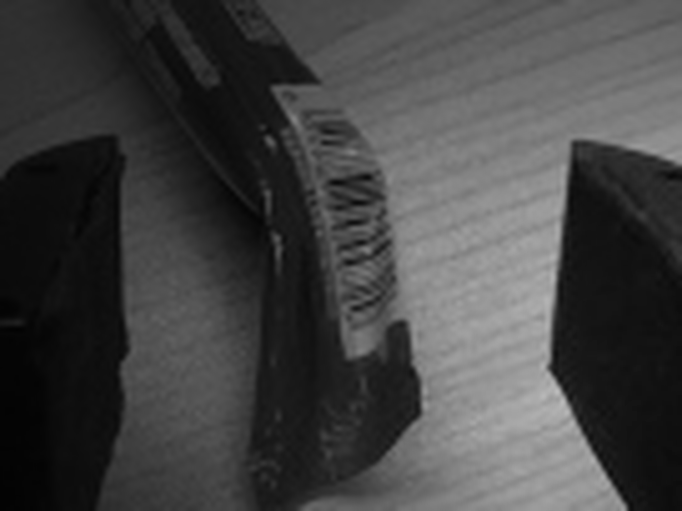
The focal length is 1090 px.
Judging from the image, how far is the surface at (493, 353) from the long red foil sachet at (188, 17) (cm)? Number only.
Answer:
5.7
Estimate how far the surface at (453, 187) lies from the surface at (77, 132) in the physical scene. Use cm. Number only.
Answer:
5.1
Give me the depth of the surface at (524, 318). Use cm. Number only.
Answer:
14.2
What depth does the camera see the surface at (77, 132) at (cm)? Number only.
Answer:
14.1
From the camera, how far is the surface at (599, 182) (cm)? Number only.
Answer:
9.4
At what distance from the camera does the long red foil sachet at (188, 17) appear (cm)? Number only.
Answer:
13.5
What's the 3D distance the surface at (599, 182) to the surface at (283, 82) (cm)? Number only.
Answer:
4.9
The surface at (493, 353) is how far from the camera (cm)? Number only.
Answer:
13.9
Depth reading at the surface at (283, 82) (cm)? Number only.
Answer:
13.1
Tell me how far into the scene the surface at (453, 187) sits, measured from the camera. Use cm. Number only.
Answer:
14.8
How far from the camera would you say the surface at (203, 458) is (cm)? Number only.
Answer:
12.7
